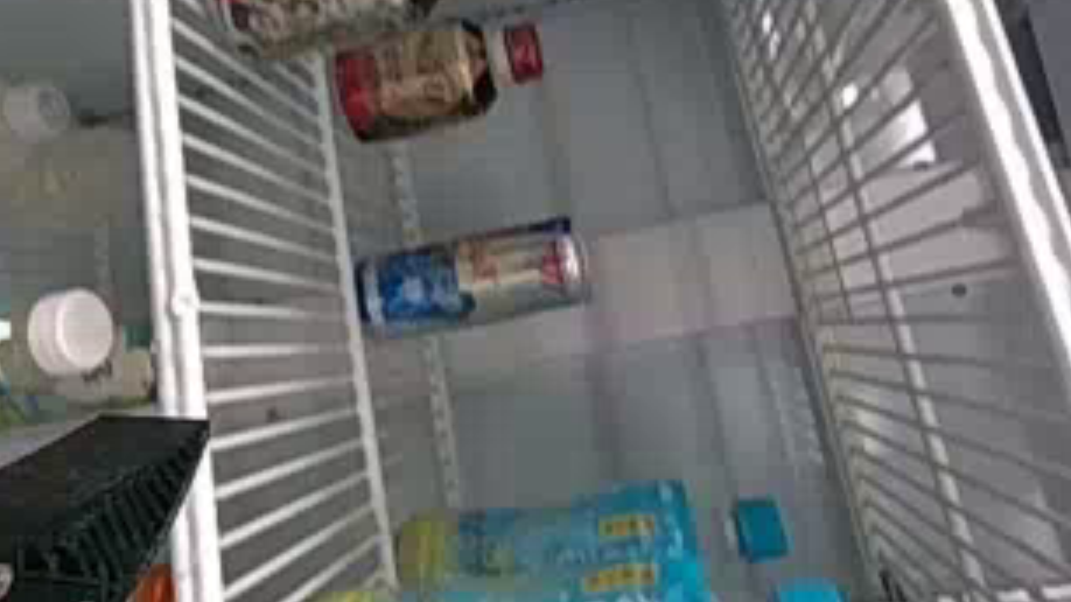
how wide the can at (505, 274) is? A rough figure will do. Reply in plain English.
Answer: The can at (505, 274) is approximately 5 cm in width.
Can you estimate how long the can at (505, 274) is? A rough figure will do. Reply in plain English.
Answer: The longest side of the can at (505, 274) is approximately 13 cm.
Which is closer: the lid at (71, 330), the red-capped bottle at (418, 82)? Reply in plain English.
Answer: Of the red-capped bottle at (418, 82) and the lid at (71, 330), the one nearer the lens is the lid.
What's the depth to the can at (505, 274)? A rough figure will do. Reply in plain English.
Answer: The z-distance from the camera to the can at (505, 274) is 42 cm.
